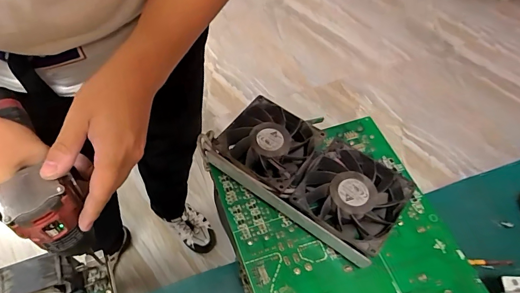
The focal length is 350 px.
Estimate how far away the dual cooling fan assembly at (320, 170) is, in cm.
37.3
